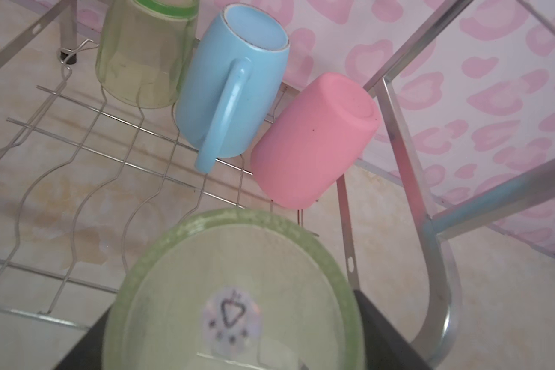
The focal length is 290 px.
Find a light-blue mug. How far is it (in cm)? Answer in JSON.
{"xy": [235, 74], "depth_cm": 20.1}
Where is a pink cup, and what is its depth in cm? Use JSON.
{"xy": [323, 129], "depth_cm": 21.8}
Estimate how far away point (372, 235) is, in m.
0.38
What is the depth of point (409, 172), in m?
0.22
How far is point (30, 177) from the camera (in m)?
0.24
